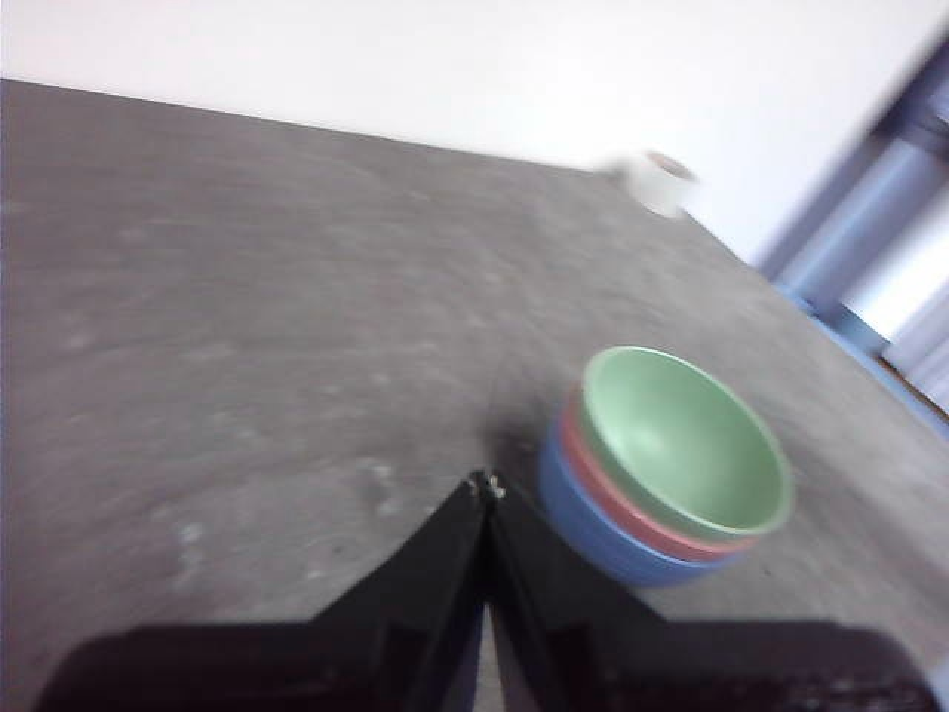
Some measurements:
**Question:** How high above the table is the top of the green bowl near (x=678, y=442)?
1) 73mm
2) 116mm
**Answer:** 2) 116mm

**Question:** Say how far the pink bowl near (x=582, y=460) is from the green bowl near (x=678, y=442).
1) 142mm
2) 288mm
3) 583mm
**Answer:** 1) 142mm

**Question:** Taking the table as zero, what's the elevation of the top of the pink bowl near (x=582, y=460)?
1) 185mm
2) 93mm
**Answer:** 2) 93mm

